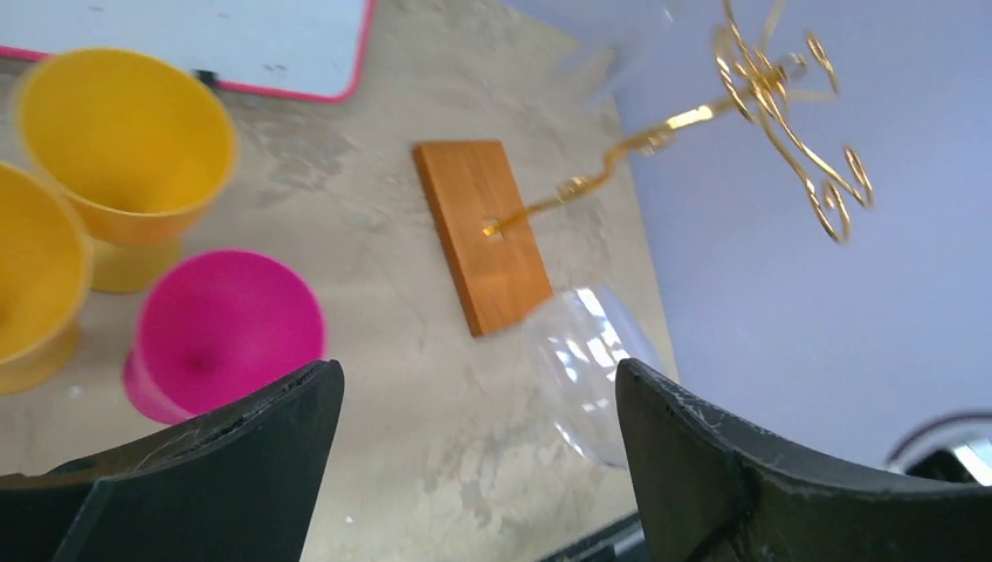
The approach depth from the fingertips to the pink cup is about 107 mm.
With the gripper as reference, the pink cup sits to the left.
